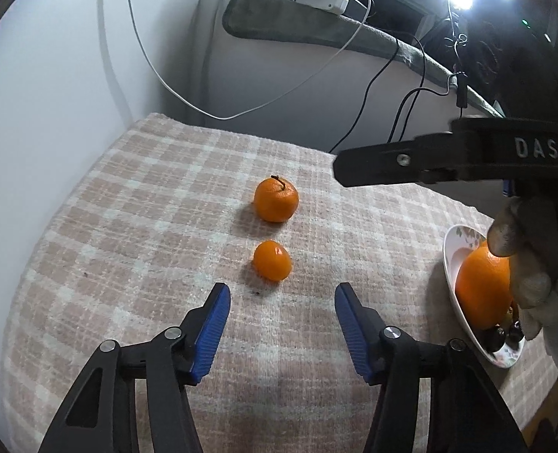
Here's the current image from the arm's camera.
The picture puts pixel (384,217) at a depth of 23.7 cm.
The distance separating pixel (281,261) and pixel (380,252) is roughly 10.5 cm.
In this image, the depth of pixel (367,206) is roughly 24.1 cm.
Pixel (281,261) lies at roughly 15.4 cm from the camera.
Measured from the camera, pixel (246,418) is 9.6 cm away.
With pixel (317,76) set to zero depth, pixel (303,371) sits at -20.9 cm.
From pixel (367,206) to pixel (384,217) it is 2.3 cm.
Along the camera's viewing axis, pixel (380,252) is 20.2 cm out.
